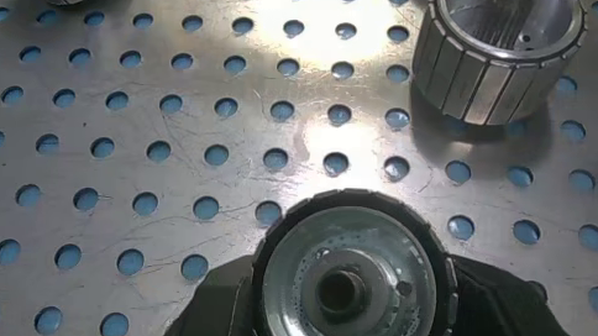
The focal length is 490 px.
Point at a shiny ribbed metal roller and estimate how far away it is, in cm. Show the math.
Pixel: (504, 21)
Edges: (423, 22), (569, 60)
Apparent size = sqrt((569 - 423)**2 + (60 - 22)**2) = 151 px
Physical size ~ 3.3 cm
Distance = focal length * physical size / apparent size = 490 * 3.3 / 151 = 10.7 cm
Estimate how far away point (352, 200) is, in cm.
10.1
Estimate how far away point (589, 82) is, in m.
0.129
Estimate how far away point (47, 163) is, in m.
0.121
